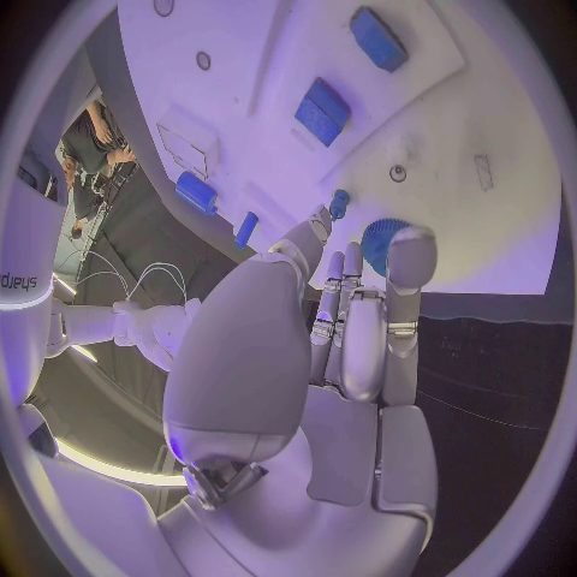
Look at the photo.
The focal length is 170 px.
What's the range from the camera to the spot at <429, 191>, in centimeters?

approximately 8 cm

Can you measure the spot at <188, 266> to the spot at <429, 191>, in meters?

approximately 1.15 m

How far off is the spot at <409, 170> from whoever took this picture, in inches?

approximately 3 in

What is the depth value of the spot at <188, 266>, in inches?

approximately 37 in

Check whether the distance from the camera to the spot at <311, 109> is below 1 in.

no

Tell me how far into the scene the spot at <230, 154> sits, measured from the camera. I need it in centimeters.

approximately 13 cm

